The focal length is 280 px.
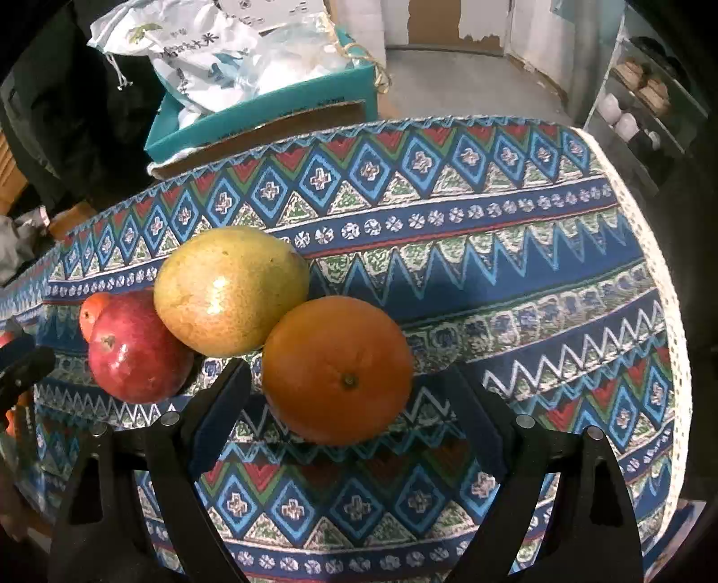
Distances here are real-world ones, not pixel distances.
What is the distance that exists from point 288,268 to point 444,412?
0.110 meters

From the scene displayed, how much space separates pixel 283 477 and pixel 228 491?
41mm

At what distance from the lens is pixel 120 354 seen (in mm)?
107

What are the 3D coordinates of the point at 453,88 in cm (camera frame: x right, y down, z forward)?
(42.4, -80.9, 83.2)

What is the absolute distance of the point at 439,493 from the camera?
4.48 inches

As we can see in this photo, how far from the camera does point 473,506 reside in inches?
4.18

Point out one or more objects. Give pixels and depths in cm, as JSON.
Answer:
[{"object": "pomegranate", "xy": [139, 349], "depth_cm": 11.2}, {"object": "mango", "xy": [231, 291], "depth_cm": 11.0}]

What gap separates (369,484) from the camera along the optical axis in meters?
0.123

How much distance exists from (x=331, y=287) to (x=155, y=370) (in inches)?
4.51

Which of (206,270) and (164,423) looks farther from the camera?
(206,270)

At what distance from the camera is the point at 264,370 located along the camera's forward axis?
10.8 centimetres

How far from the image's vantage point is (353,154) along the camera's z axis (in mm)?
178

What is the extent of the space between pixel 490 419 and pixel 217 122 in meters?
0.407

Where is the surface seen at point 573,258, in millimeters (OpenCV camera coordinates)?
(153, -22, 141)

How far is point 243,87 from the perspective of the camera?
0.315 meters

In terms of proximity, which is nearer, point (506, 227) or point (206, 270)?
point (206, 270)

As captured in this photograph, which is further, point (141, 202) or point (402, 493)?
point (141, 202)

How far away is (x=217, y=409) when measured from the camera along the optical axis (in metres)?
0.079
